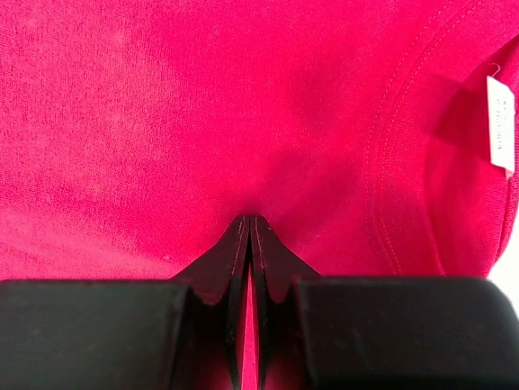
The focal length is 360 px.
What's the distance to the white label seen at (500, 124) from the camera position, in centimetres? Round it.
~12 centimetres
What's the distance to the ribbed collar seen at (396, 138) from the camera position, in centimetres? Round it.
~13 centimetres
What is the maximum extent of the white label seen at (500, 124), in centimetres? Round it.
~3 centimetres
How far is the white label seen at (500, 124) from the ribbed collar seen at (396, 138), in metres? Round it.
~0.03 metres
